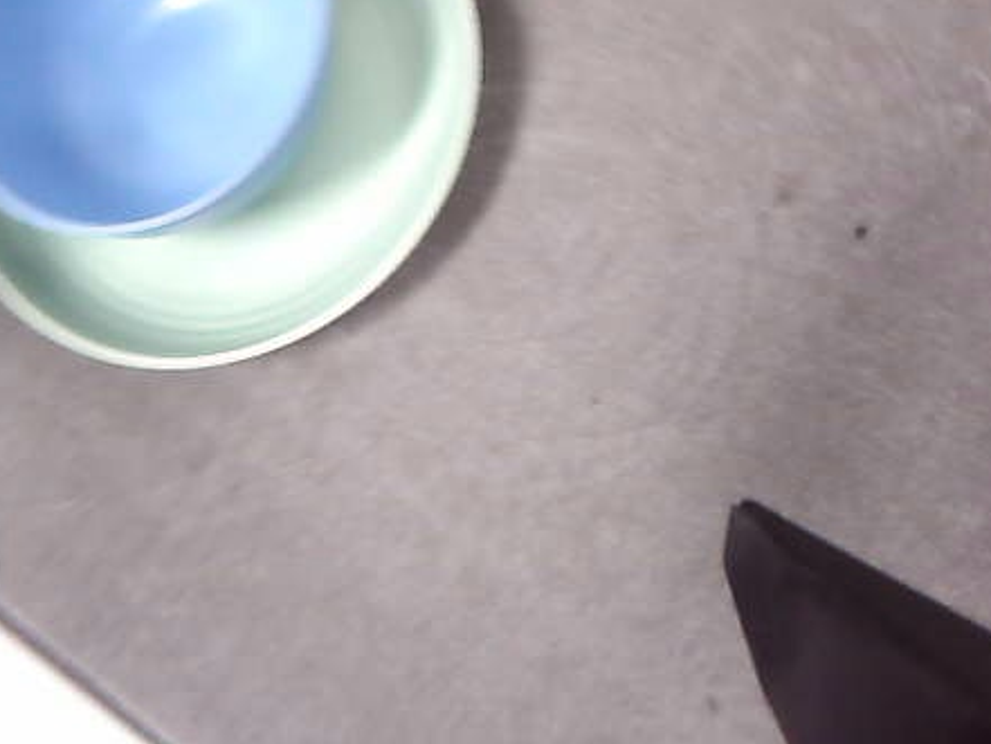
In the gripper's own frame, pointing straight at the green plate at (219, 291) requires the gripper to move down.
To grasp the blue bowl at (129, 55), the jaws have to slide left.
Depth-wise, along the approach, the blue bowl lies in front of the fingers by 28.6 cm.
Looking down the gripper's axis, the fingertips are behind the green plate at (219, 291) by 23.2 cm.
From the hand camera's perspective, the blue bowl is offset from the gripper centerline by 1.8 cm up.
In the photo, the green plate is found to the left of the gripper.
